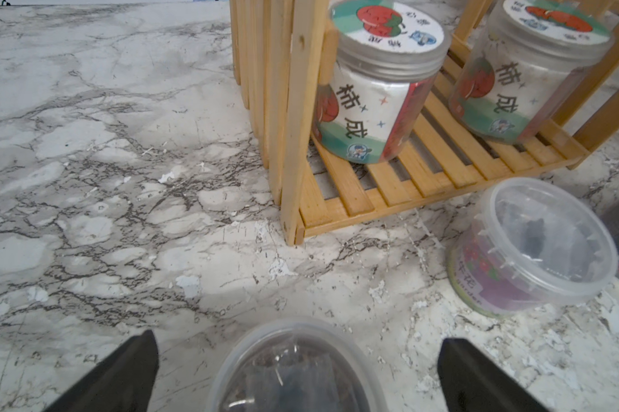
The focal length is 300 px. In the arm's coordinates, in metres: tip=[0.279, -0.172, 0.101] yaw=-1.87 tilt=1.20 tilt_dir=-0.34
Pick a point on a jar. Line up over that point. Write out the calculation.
Jar: at (393, 41)
Where the gripper would land: (288, 374)
Offset right in the image ≈ 0.057 m
Offset up in the image ≈ 0.157 m
Image right, in the arm's axes = (cos(yaw), sin(yaw)) = (cos(-1.87), sin(-1.87)) = (-0.295, -0.956)
Image up, in the arm's axes = (-sin(yaw), cos(yaw)) = (0.956, -0.295)
Move = offset right × image right + offset up × image up = 0.057 × (-0.295, -0.956) + 0.157 × (0.956, -0.295) = (0.133, -0.101) m
Goal = tip + move = (0.279, -0.172) + (0.133, -0.101) = (0.412, -0.273) m
Length of the move = √(0.133² + (-0.101)²) = 0.167 m
Lined up to begin with (within 0.02 m)? 0.167 ≥ 0.02, so no
